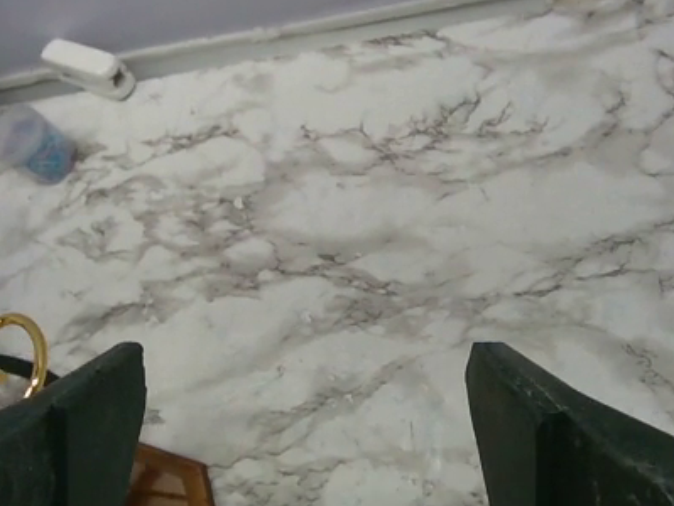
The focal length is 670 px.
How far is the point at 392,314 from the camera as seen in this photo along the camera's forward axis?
476 mm

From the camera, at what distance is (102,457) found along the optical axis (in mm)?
118

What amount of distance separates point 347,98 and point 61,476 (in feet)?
1.607

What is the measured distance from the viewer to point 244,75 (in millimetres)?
610

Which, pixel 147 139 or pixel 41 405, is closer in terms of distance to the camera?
pixel 41 405

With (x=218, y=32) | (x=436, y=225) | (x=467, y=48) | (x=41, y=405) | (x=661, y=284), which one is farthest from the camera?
(x=218, y=32)

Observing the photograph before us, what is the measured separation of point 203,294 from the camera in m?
0.540

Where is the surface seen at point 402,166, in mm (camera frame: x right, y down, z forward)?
(51, -67, 517)

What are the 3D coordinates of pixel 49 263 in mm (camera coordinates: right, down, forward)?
(-265, 10, 611)

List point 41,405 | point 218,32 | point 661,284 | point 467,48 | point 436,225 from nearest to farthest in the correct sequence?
point 41,405 < point 661,284 < point 436,225 < point 467,48 < point 218,32

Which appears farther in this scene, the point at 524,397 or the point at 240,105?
the point at 240,105

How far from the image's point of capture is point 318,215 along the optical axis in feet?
1.731

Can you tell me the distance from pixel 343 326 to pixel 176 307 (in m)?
0.149

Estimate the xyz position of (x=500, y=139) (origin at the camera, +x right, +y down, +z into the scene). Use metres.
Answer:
(0.122, -0.084, 0.496)

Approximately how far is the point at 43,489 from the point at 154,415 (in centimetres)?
44.4

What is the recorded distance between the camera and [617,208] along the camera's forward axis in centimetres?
44.7

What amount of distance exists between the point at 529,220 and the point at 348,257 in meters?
0.134

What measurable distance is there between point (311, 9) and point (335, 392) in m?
0.347

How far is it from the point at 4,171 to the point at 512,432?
68.6 cm

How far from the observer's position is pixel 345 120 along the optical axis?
55.2 cm

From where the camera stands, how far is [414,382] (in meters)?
0.453

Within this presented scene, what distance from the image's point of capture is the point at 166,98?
0.635 meters

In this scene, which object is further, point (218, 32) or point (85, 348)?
point (218, 32)
